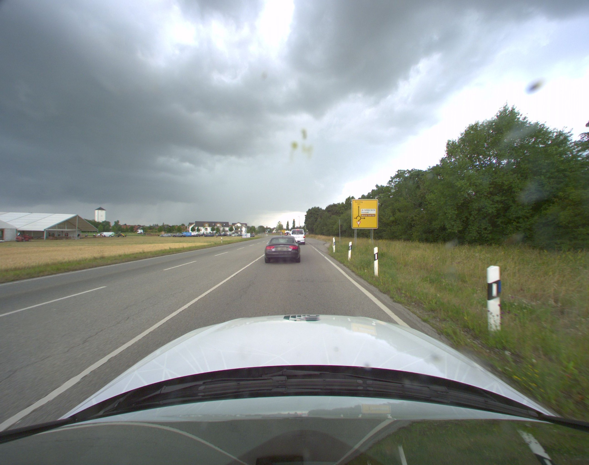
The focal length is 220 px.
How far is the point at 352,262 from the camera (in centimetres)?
1117

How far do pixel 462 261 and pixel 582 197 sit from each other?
19.7 feet

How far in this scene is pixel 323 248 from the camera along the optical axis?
70.7ft

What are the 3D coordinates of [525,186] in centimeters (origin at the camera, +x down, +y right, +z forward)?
(-274, 1388, 1350)

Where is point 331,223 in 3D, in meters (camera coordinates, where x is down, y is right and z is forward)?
(-1.93, 8.75, 58.07)

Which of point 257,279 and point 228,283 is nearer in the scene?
point 228,283

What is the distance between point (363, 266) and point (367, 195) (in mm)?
53862

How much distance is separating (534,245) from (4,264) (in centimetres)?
2830

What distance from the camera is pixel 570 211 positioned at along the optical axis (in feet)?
32.8

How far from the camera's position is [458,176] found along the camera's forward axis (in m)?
15.5

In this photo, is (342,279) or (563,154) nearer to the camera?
(342,279)

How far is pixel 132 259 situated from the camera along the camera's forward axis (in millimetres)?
13592

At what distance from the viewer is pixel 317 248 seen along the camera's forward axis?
69.4 ft

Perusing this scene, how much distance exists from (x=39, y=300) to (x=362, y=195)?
7065cm

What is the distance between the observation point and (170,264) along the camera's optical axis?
11545mm

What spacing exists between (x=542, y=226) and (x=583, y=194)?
3426 mm

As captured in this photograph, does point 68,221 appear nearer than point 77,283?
No

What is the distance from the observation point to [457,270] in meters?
7.32

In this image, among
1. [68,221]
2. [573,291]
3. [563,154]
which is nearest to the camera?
[573,291]

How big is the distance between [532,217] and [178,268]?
22.0 m

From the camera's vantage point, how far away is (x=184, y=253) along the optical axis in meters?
18.7

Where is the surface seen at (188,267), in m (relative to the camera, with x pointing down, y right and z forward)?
(1.69, -5.21, 10.42)

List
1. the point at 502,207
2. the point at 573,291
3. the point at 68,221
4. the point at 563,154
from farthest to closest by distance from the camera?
the point at 68,221 → the point at 502,207 → the point at 563,154 → the point at 573,291
